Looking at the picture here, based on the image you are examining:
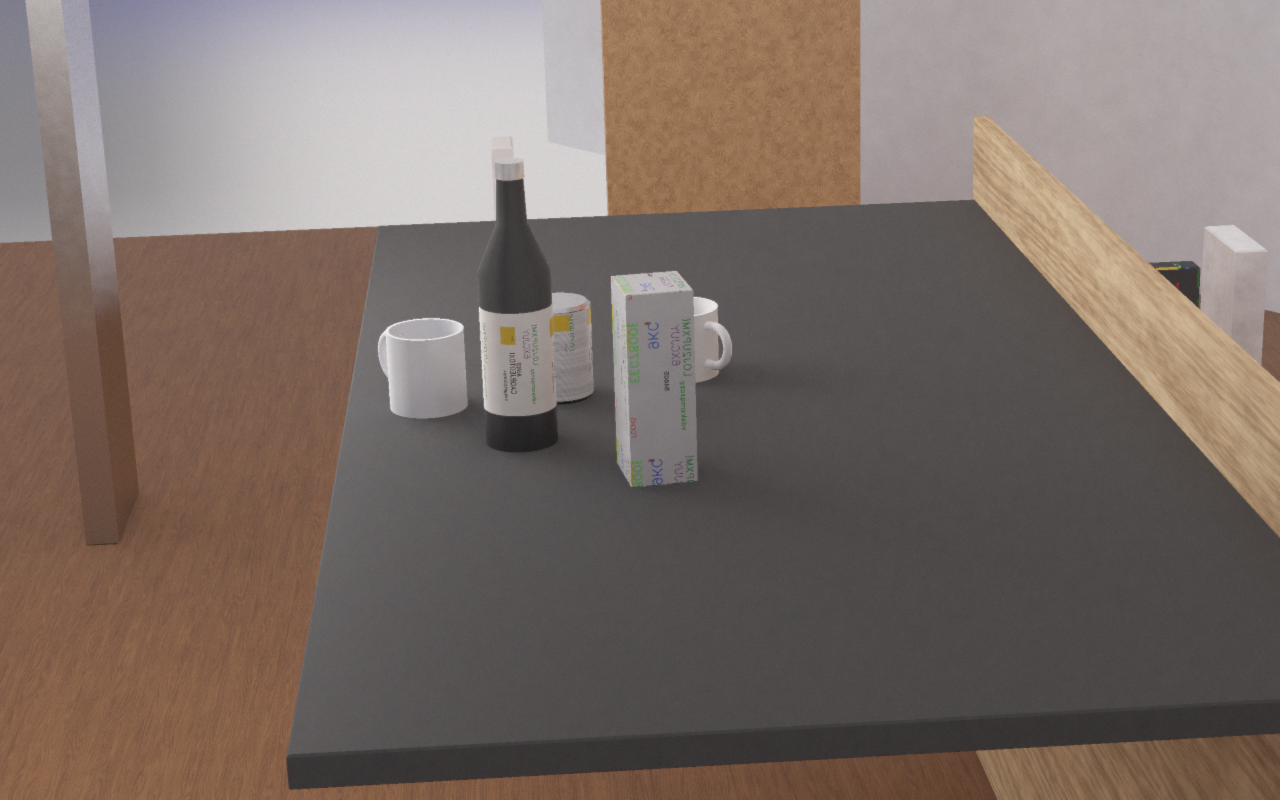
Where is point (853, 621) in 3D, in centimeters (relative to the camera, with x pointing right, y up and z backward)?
(18.2, -18.9, -196.1)

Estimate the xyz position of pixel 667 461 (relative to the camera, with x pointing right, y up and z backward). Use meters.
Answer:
(0.027, -0.061, -2.287)

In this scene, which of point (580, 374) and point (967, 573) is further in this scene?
point (580, 374)

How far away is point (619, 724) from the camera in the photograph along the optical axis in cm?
178.7

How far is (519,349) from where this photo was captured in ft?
7.754

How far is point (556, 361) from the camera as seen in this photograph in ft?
8.290

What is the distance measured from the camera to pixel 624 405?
2.285 meters

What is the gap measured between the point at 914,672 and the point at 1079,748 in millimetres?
1137

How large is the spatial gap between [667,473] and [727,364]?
403 millimetres

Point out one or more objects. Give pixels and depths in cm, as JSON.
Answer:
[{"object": "bottle", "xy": [516, 325], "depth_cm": 235.5}]

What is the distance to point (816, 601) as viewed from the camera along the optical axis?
2.004 metres

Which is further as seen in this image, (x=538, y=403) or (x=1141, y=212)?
(x=1141, y=212)

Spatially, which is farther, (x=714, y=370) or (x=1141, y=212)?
(x=1141, y=212)

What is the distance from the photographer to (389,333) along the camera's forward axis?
253.3 cm

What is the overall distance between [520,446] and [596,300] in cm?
58.3

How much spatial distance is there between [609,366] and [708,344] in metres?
0.135

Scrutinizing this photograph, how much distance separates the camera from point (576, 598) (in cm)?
202.6

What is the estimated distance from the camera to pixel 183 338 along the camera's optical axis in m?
5.928
